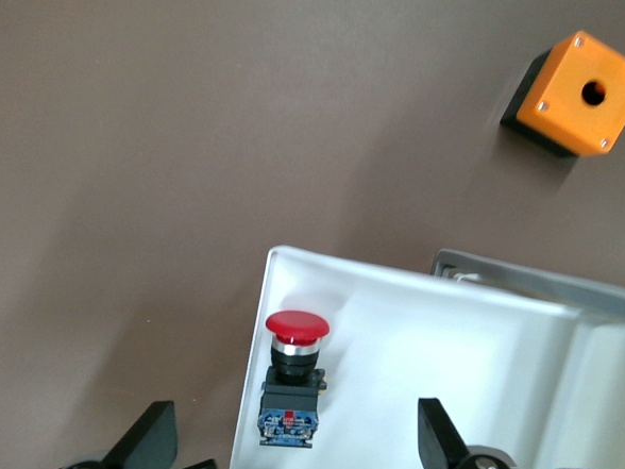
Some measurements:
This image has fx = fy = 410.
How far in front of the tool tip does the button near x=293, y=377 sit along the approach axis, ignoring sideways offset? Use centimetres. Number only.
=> 8.1
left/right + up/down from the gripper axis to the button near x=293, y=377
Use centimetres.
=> left 0.6 and down 2.2
